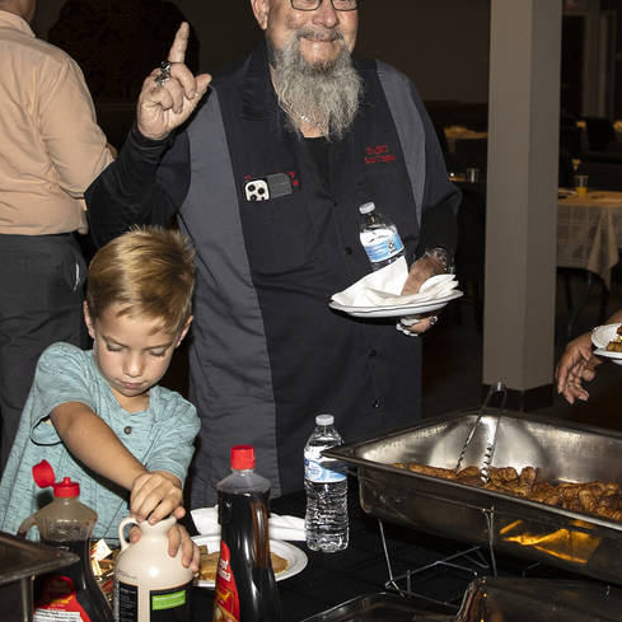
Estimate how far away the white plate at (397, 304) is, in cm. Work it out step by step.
Edges: (329, 304), (459, 298)
Actual size ≈ 22.6 cm
Apparent size = sqrt((459 - 329)^2 + (304 - 298)^2) = 130 px
Focal length ≈ 1320 px
Depth = focal length * actual size / apparent size = 1320 * 22.6 / 130 = 229.5 cm
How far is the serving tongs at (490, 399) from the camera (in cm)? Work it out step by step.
Edges: (504, 384), (476, 468)
Actual size ≈ 13.1 cm
Apparent size = sqrt((504 - 476)^2 + (468 - 384)^2) = 89 px
Depth = focal length * actual size / apparent size = 1320 * 13.1 / 89 = 194.3 cm
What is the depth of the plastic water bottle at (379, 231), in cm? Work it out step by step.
Edges: (364, 203), (390, 263)
Actual size ≈ 12.0 cm
Apparent size = sqrt((390 - 364)^2 + (263 - 203)^2) = 65 px
Depth = focal length * actual size / apparent size = 1320 * 12.0 / 65 = 243.7 cm
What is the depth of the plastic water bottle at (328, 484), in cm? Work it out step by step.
Edges: (322, 414), (328, 554)
Actual size ≈ 20.2 cm
Apparent size = sqrt((328 - 322)^2 + (554 - 414)^2) = 140 px
Depth = focal length * actual size / apparent size = 1320 * 20.2 / 140 = 190.5 cm
